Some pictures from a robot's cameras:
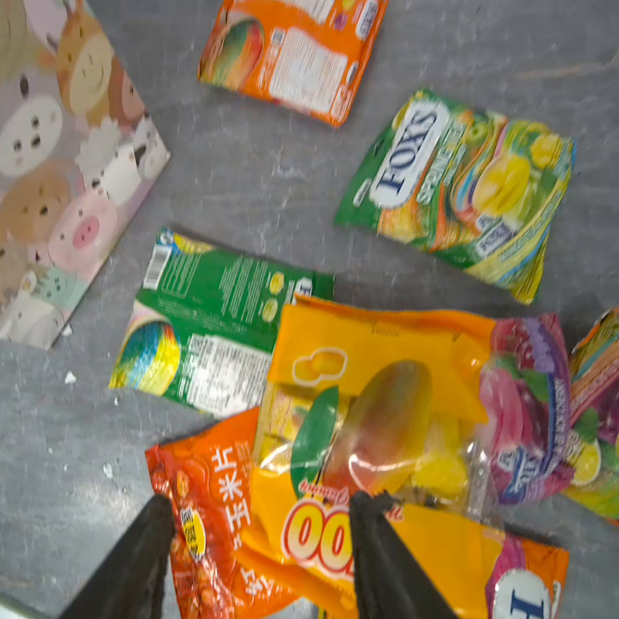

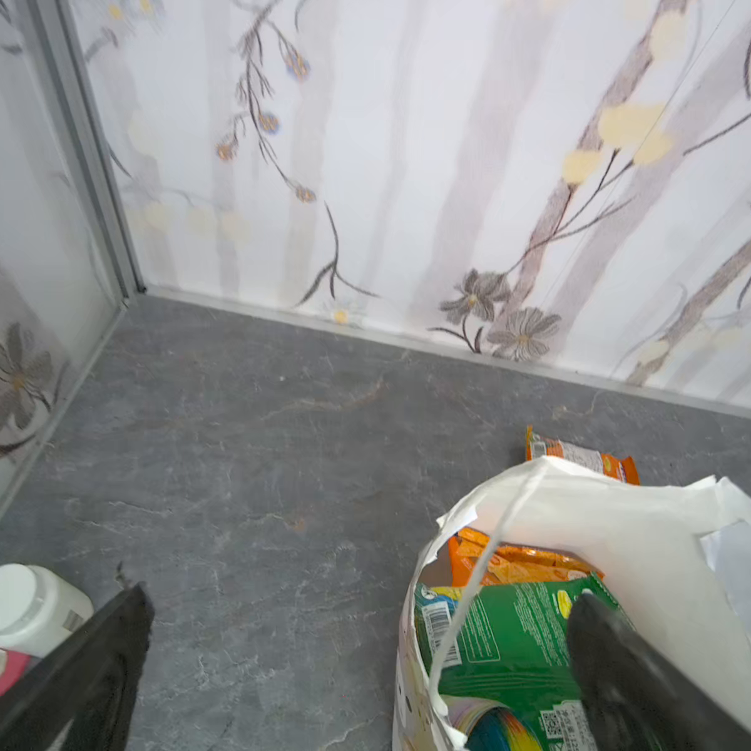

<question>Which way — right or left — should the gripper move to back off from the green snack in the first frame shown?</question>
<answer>Right.</answer>
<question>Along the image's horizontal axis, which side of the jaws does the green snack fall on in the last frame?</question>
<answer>Right.</answer>
